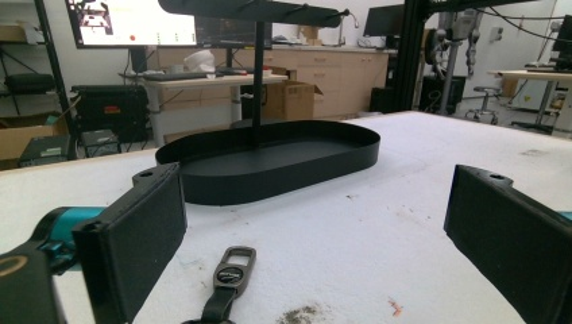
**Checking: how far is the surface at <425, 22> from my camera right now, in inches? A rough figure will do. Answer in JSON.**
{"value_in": 52}

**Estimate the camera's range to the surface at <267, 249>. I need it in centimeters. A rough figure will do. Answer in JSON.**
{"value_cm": 22}

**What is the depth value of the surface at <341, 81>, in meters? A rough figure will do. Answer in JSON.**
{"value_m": 3.32}

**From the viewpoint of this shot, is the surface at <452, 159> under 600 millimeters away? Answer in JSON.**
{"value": true}

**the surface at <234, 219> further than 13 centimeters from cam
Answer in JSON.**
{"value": true}

